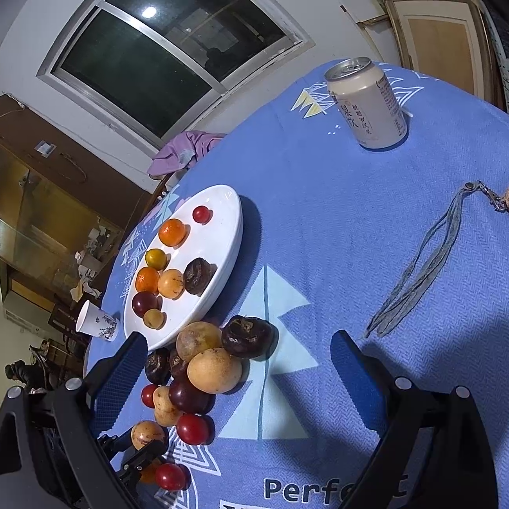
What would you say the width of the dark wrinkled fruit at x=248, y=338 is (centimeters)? 4.0
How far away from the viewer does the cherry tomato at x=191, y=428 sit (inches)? 6.8
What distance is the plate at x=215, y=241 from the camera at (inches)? 12.6
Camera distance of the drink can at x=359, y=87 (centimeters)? 14.9
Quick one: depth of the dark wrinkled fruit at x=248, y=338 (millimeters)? 179
